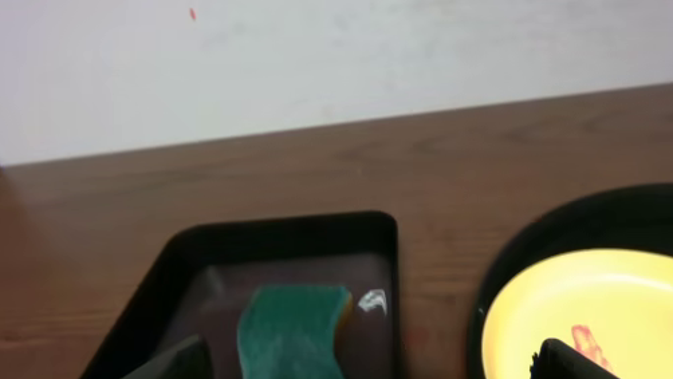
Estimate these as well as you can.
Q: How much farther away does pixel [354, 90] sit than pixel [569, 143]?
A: Approximately 0.118 m.
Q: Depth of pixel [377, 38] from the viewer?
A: Approximately 0.549 m.
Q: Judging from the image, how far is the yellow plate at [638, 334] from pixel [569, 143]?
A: Approximately 0.271 m.
